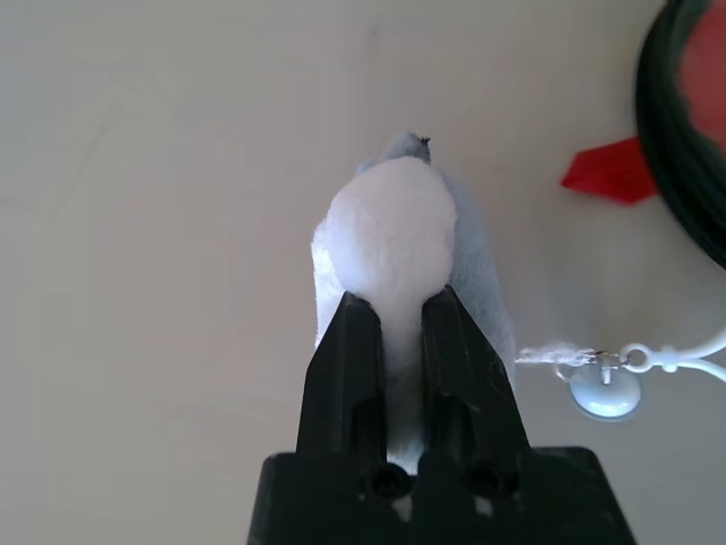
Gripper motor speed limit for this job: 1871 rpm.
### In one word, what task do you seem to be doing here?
Grasping

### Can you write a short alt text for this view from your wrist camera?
Black gripper jaws close around a soft, fuzzy item on a pale surface.

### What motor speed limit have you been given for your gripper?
The gripper motor speed limit is 1871 rpm.

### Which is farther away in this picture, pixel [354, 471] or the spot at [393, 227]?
Farther: the spot at [393, 227]

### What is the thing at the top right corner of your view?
A round dark green and red object

